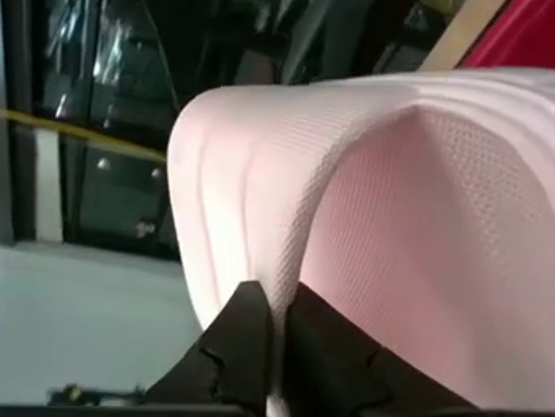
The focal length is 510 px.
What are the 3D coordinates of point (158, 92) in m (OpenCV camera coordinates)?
(-0.902, -0.871, 3.779)

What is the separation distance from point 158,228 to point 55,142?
1247 millimetres

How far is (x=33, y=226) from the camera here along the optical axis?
4.456 metres

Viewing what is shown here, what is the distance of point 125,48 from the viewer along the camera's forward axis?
352.4 centimetres

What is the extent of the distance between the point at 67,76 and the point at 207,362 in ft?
13.041

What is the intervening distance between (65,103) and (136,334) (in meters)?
1.968

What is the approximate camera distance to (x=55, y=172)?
4111mm

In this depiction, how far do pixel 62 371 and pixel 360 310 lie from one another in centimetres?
416.3

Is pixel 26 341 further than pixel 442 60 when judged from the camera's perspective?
Yes

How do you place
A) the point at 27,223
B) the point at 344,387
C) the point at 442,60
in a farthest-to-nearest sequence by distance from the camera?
the point at 27,223
the point at 442,60
the point at 344,387

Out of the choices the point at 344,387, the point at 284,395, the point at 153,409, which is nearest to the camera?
the point at 153,409

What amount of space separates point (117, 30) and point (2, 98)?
966 mm

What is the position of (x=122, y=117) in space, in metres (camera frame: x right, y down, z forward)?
(-1.214, -0.706, 3.877)

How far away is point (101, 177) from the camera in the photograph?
169.07 inches

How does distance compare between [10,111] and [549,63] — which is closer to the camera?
[549,63]

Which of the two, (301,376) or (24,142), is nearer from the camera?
(301,376)

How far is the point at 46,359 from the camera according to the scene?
3.776m

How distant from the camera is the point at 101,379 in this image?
3850 mm

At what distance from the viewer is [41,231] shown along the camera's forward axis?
14.795ft

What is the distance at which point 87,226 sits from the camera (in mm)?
4655

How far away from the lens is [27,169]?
405.2cm

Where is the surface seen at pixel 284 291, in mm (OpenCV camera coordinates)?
(1, 15, 92)

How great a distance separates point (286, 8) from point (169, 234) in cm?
391.9
